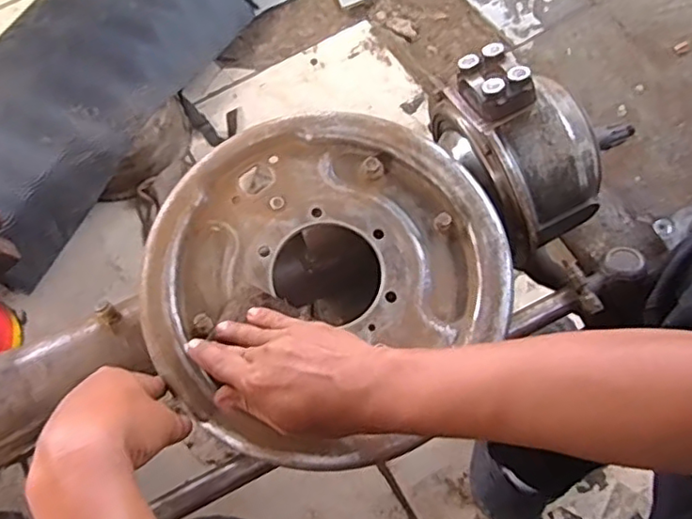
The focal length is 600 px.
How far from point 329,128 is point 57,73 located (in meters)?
0.557

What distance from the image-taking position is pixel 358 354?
40.0 cm

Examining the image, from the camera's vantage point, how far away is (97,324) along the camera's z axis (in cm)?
51.6

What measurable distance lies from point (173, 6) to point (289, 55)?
204 millimetres

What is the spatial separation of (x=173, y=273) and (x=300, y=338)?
143 mm

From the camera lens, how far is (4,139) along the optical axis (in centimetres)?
84.8

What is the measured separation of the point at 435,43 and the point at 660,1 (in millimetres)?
404

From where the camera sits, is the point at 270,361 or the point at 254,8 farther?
the point at 254,8

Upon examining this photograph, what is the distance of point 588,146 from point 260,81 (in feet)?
2.112

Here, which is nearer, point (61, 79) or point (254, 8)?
point (61, 79)

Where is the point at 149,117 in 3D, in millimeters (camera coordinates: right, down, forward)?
(-290, -208, 881)

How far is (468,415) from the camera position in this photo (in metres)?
0.358

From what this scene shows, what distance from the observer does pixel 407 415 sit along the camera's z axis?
37.0 centimetres

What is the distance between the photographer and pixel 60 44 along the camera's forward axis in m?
0.921

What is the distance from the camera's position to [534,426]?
347mm

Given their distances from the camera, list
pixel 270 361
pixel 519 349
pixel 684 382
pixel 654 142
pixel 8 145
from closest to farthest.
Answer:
1. pixel 684 382
2. pixel 519 349
3. pixel 270 361
4. pixel 8 145
5. pixel 654 142

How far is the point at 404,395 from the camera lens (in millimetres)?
373

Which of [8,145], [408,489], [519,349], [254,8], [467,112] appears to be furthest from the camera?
[254,8]

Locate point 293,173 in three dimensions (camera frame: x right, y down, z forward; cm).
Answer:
(-4.7, -7.7, 53.4)

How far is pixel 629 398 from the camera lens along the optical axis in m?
0.319

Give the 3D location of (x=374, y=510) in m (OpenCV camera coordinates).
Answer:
(0.036, 0.317, 0.758)

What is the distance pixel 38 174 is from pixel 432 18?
0.709 m

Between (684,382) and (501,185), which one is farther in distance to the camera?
(501,185)
